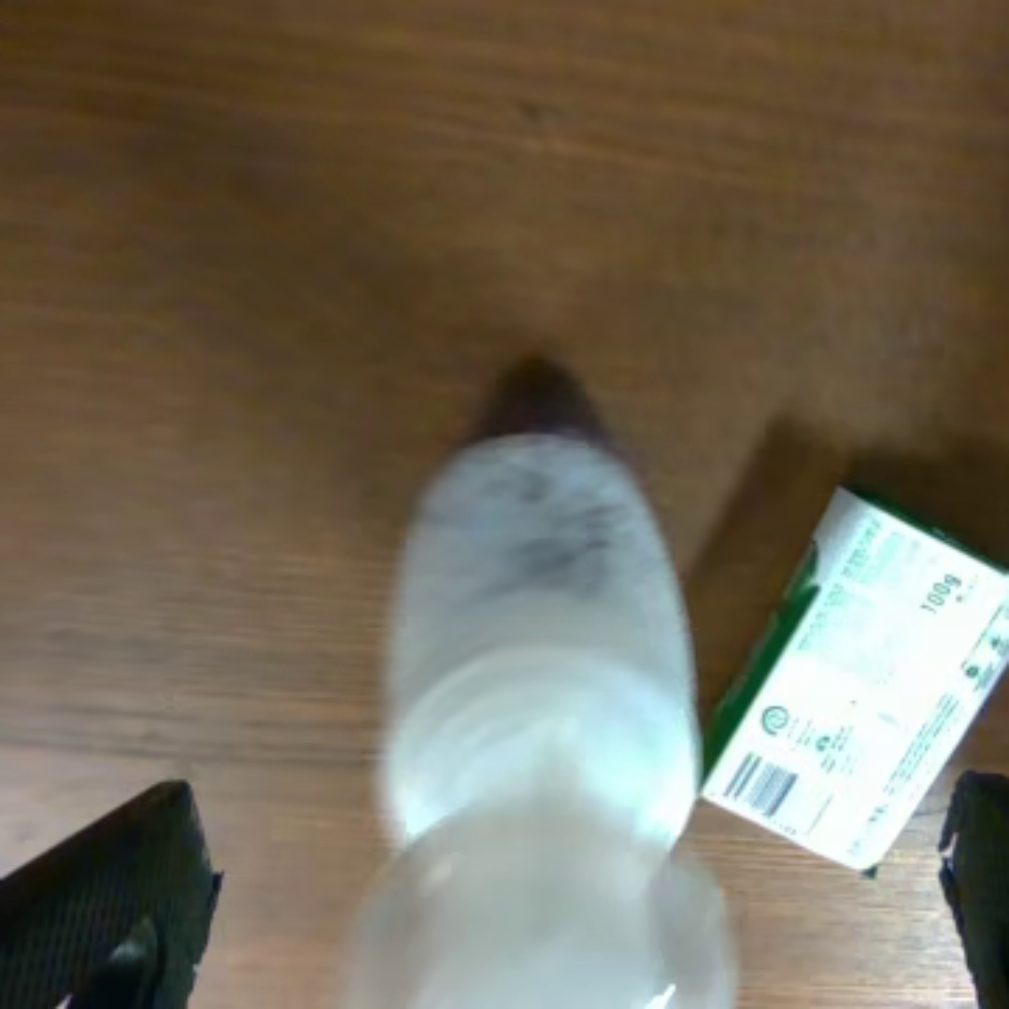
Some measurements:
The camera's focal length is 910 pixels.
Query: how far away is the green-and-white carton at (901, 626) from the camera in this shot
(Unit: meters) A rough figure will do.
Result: 0.22
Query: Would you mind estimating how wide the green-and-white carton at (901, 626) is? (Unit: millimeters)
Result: 55
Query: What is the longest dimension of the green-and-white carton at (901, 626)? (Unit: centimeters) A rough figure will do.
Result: 9
